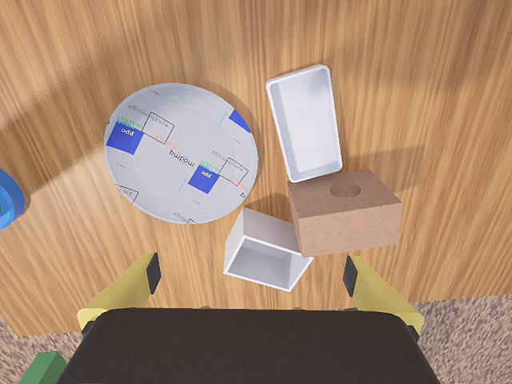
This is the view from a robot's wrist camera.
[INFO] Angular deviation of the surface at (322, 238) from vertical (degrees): 90
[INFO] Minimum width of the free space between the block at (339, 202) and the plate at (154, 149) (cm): 4
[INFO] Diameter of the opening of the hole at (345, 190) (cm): 3
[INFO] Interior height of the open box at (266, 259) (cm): 5
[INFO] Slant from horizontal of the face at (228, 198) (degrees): 21
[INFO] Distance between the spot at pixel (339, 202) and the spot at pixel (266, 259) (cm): 14
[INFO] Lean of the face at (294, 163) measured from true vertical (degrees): 90
